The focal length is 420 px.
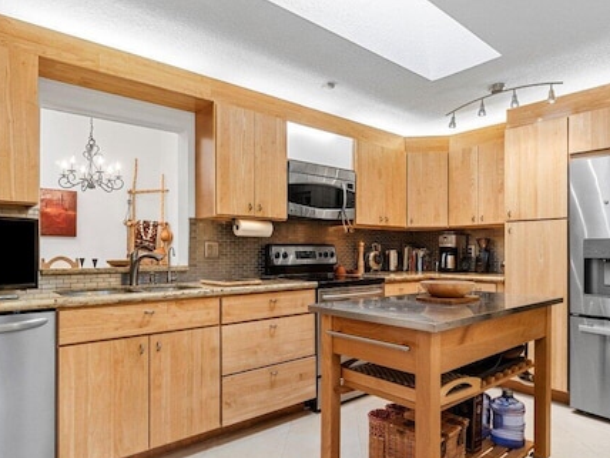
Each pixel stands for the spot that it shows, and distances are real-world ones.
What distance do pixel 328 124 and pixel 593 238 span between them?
2.28 meters

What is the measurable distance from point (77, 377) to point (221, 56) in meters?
2.16

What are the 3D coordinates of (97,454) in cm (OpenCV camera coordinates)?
(-106, 116, 209)

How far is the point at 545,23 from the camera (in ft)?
8.28

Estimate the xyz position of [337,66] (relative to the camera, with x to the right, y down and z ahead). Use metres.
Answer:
(0.22, -1.14, 3.09)

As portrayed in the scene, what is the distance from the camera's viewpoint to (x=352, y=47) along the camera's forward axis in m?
2.80

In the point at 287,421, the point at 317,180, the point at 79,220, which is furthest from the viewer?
the point at 79,220

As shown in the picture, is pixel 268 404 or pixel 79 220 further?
pixel 79 220

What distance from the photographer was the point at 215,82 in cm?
317

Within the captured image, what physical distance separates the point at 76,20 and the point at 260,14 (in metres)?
1.05

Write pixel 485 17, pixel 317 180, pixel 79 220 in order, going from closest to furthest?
1. pixel 485 17
2. pixel 317 180
3. pixel 79 220

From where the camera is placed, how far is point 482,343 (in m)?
1.78

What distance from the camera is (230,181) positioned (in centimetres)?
314

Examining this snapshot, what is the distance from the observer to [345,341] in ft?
6.00

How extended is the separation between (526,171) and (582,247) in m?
0.76

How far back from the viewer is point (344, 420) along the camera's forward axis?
9.77 feet

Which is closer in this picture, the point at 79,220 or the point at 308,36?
the point at 308,36

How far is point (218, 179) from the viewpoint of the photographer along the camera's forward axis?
3.09 m

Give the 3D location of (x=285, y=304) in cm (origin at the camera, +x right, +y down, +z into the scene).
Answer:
(-14, 54, 298)

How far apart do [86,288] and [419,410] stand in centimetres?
217

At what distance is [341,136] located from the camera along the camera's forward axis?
4.06 meters

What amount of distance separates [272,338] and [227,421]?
23.6 inches
